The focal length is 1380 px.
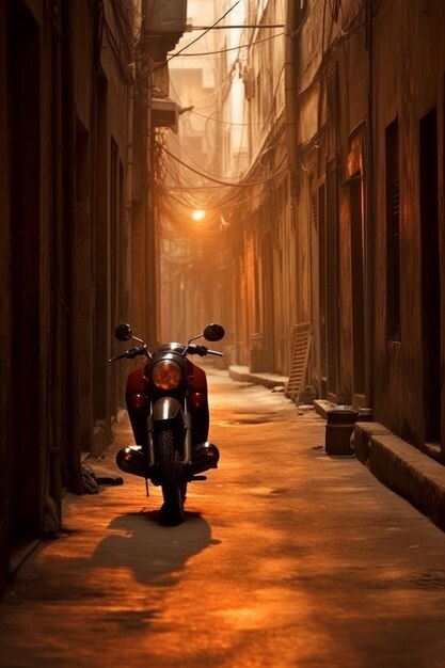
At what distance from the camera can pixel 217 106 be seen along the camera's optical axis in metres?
49.2

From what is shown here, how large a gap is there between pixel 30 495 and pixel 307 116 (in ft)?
48.6

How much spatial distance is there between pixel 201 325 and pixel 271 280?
28.0m

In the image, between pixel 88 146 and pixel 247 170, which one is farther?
pixel 247 170

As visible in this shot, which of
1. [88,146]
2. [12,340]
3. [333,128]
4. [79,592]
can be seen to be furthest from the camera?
[333,128]

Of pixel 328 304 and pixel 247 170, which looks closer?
pixel 328 304

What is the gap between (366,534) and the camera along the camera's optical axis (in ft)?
25.9

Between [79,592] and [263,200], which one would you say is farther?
[263,200]

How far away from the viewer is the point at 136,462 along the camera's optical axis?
8.44 metres

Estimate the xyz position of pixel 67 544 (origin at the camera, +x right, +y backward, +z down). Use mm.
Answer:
(-822, -7316, 1120)

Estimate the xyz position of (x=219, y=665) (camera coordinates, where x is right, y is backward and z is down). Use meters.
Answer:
(-0.01, -4.65, 1.12)

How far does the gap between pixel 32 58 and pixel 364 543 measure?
3.18 metres

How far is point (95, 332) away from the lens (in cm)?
1325

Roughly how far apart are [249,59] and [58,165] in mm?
28204

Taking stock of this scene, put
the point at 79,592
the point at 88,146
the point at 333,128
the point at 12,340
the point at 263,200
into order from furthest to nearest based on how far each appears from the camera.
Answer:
the point at 263,200 > the point at 333,128 > the point at 88,146 > the point at 12,340 > the point at 79,592

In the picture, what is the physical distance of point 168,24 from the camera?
22.5m

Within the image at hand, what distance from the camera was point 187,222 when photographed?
3750 centimetres

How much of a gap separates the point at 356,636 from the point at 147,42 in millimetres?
18740

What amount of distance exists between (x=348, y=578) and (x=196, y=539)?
1.41 metres

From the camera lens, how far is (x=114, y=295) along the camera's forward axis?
50.8 ft

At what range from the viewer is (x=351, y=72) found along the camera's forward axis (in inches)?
606

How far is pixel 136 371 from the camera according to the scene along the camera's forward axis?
9000mm

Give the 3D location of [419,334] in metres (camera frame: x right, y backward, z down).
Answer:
(1.47, -10.27, 0.00)
